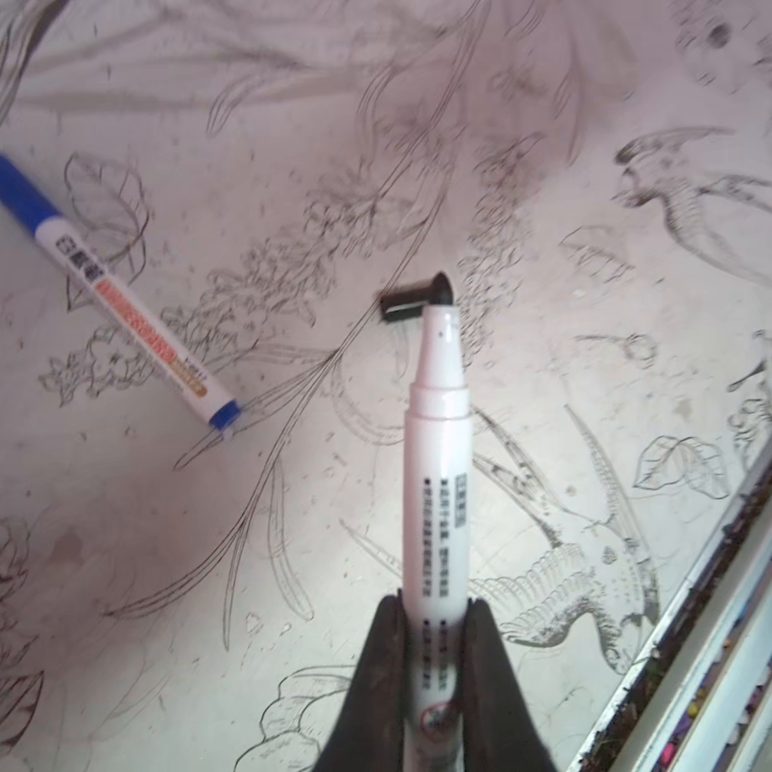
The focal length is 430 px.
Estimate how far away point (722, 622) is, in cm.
24.2
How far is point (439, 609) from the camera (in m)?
0.082
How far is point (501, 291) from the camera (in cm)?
23.6
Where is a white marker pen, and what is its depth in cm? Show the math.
Location: (437, 416)
Endpoints: (403, 522), (467, 523)
Span in the image = sqrt((467 - 403)**2 + (523 - 522)**2) = 64 px
Actual span ~ 1.2 cm
Distance = focal length * actual span / span in the image = 430 * 1.2 / 64 = 8.1 cm
